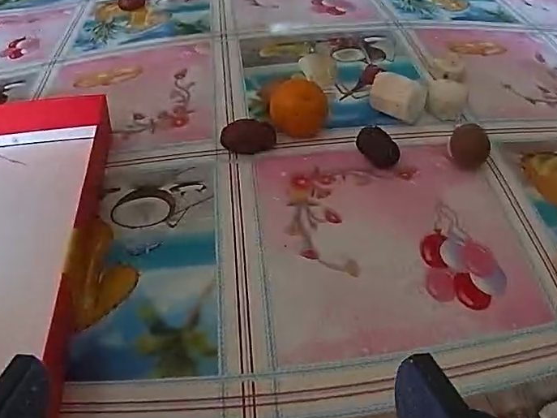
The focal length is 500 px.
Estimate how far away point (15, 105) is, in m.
0.283
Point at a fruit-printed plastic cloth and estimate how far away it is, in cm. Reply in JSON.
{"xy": [388, 263], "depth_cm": 21.2}
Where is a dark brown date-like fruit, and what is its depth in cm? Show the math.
Pixel: (248, 137)
Opposite edges: (220, 136), (276, 136)
Apparent size = 276 - 220 = 56 px
Actual size ≈ 3.1 cm
Depth = focal length × actual size / apparent size = 500 × 3.1 / 56 = 27.7 cm
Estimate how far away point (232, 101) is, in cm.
31.4
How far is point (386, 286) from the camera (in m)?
0.204
